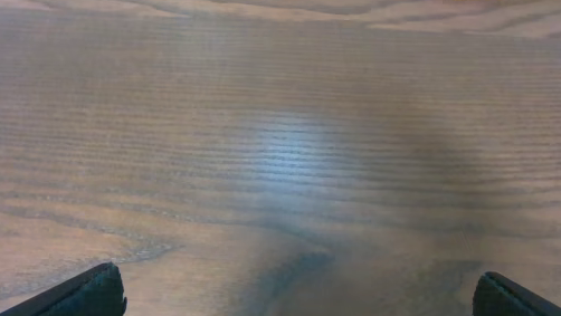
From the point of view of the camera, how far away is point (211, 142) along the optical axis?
0.742 ft

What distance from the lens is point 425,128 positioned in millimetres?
231

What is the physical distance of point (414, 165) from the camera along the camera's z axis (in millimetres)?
217

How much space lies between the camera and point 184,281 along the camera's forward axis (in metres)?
0.183

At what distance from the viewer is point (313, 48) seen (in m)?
0.268

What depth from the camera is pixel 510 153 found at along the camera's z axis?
22.1 centimetres

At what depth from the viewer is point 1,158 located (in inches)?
8.70

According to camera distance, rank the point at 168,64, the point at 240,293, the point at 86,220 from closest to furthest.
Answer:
the point at 240,293, the point at 86,220, the point at 168,64

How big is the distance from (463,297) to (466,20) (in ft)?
0.715

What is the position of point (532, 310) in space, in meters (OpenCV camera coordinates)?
(0.051, 0.031, 0.070)

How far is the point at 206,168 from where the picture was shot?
217 millimetres

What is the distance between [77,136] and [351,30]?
205 millimetres

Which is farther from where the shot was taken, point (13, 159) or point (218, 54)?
point (218, 54)

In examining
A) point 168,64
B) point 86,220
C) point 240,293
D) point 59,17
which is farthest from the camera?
point 59,17

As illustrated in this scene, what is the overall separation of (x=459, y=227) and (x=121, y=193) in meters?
0.191

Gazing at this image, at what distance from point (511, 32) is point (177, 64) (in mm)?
258

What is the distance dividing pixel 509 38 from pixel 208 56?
231mm

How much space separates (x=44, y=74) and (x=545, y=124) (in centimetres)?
34.1

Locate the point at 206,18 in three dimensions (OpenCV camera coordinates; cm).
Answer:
(-5.7, -10.8, 28.5)

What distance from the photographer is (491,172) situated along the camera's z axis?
0.701 ft

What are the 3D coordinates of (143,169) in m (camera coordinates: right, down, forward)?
(-0.080, 0.007, 0.217)

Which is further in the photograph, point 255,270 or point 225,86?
point 225,86
